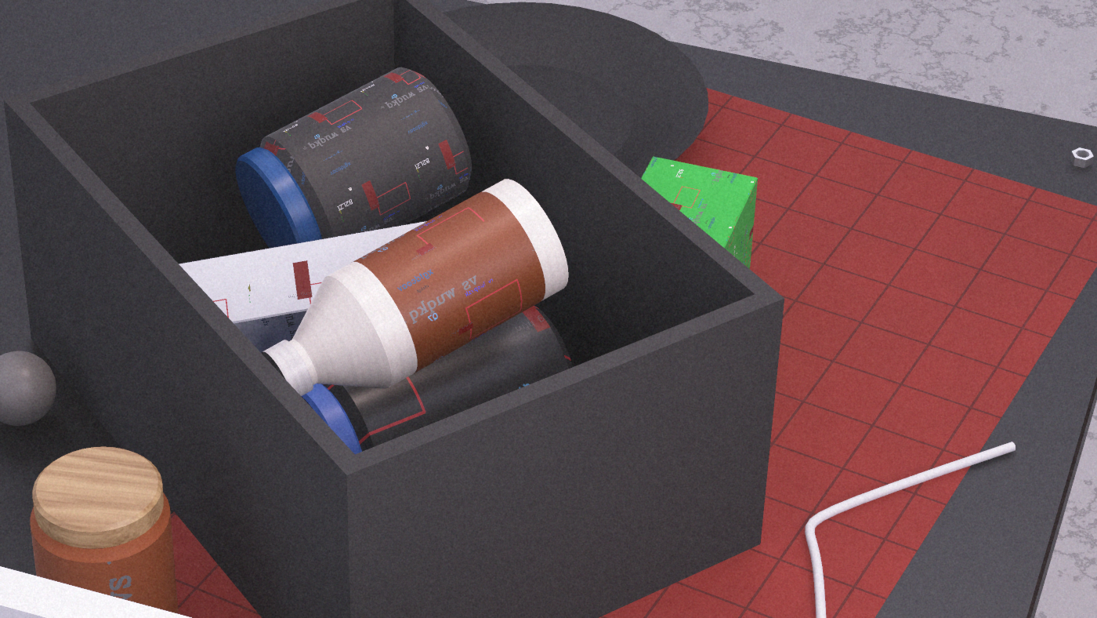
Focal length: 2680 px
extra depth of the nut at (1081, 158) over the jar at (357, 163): 0.9 feet.
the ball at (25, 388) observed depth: 5.0 feet.
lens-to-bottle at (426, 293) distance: 4.6 feet.
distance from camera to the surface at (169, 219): 5.3 feet.
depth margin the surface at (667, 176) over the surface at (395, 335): 0.8 feet.
